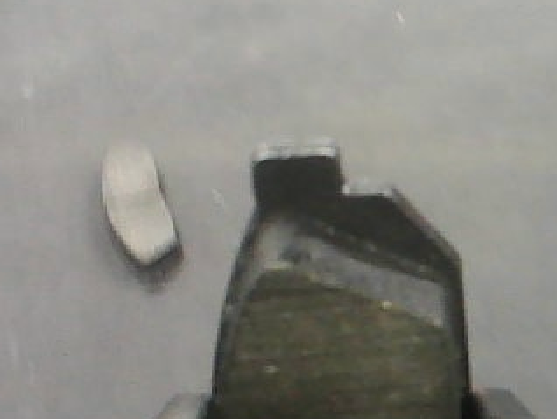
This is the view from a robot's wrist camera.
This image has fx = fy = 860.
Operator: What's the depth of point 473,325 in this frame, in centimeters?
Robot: It's about 44.3 centimeters away.
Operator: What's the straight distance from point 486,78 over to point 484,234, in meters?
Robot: About 0.157 meters, straight-line.
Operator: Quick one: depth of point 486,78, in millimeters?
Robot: Its depth is about 601 millimeters.
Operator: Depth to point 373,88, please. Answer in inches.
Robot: Estimated at 23.5 inches.
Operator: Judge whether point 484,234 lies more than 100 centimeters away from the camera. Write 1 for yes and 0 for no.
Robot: 0
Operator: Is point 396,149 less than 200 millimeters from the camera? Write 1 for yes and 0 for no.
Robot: 0
